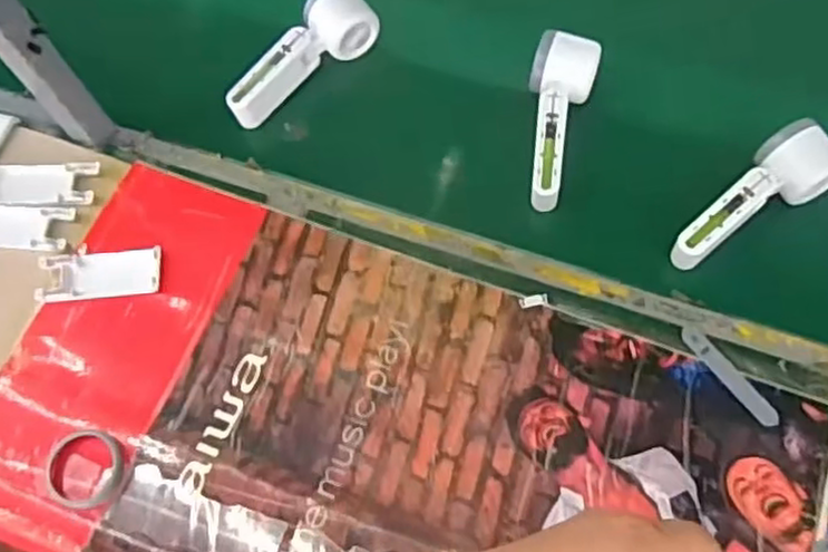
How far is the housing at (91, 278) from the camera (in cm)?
67.7
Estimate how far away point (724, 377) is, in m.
0.61
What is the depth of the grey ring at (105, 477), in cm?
60.6
